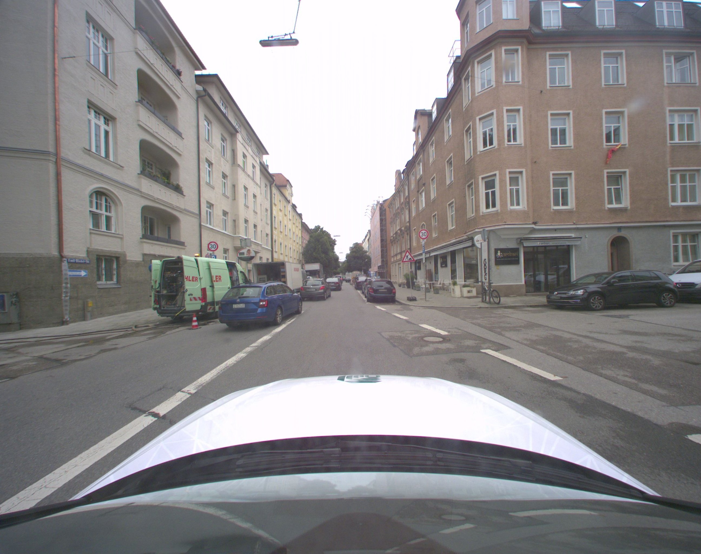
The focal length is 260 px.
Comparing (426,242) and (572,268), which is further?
(426,242)

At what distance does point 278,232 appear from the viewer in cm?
4410

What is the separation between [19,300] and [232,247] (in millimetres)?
16941

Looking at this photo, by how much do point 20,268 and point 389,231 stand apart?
4619 cm

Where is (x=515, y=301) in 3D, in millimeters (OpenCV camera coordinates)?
(7629, 1209, 12464)

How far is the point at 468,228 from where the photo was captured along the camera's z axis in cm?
1627

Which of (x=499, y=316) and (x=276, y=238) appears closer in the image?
(x=499, y=316)

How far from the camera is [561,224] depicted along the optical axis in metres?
14.4

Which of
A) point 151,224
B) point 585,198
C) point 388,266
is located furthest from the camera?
point 388,266

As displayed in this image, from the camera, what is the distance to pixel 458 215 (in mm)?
18591

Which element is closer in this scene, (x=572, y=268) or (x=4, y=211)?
(x=4, y=211)

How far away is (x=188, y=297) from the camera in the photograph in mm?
9447

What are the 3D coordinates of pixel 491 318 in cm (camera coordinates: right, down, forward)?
(454, 141, 875)

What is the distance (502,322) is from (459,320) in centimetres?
122

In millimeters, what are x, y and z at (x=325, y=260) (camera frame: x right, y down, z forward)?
(-6896, -3281, 60236)

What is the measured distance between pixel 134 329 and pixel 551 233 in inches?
774

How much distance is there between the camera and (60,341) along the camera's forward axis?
764 centimetres

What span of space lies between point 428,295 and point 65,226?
18.4m

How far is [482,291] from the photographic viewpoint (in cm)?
1289

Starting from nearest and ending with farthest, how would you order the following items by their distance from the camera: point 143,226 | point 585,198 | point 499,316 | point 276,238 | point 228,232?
point 499,316, point 585,198, point 143,226, point 228,232, point 276,238

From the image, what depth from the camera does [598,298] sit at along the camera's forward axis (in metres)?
9.64

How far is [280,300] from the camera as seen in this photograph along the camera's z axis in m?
8.99

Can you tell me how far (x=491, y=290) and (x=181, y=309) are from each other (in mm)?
13396
